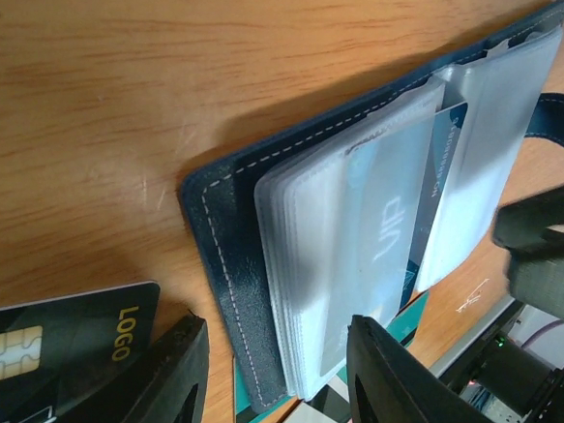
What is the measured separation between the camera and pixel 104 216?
0.215ft

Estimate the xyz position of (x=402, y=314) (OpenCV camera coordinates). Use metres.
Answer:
(0.064, 0.054, 0.203)

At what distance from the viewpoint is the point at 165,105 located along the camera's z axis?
6.3 centimetres

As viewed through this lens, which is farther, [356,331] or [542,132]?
[542,132]

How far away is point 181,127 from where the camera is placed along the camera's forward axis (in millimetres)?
67

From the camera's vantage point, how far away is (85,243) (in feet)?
0.216

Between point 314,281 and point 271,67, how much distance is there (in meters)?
0.052

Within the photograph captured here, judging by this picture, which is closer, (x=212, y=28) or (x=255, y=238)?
(x=212, y=28)

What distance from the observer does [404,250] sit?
12.8cm

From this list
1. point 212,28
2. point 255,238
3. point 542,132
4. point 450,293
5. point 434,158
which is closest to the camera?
point 212,28

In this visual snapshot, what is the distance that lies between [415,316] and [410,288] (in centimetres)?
7.9

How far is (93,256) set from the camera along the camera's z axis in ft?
0.223

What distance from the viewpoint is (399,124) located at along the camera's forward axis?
0.295 ft

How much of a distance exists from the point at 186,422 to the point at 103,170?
59mm

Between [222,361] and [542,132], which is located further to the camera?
[542,132]

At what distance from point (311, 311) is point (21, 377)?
66mm

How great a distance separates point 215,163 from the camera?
0.241 ft

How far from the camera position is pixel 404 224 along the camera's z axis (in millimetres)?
118

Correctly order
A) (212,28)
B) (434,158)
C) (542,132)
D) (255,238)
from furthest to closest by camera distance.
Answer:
(542,132), (434,158), (255,238), (212,28)

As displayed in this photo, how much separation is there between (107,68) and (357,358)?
3.15 inches

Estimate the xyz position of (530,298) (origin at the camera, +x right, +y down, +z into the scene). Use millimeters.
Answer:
(72, 25, 110)

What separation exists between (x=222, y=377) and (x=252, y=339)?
2.1 cm

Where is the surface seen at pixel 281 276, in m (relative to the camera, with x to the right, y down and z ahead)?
(0.000, 0.015, 0.090)
